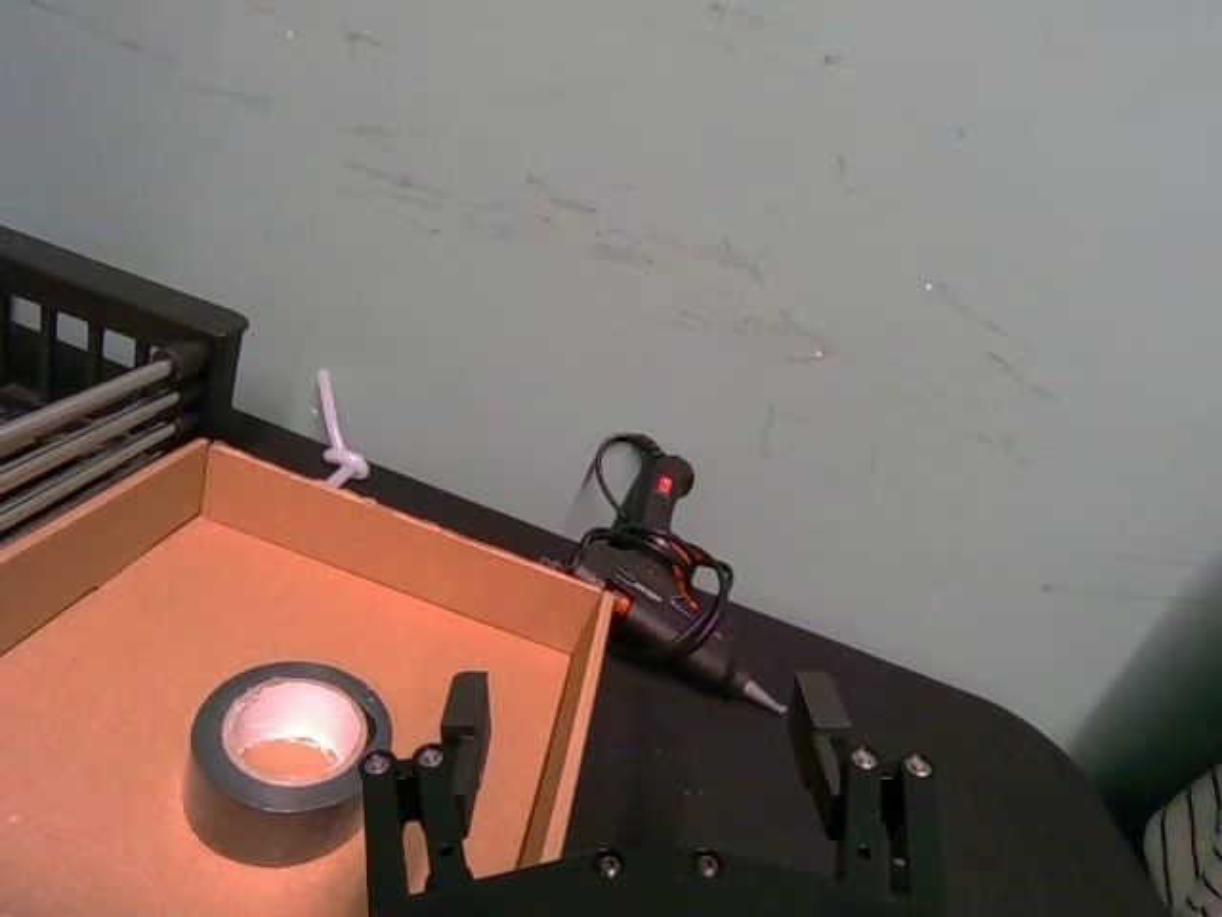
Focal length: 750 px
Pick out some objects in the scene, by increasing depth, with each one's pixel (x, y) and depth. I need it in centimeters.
gray duct tape roll: [277, 749]; 25.7 cm
cardboard box: [121, 616]; 28.4 cm
black rack with metal rods: [104, 371]; 35.2 cm

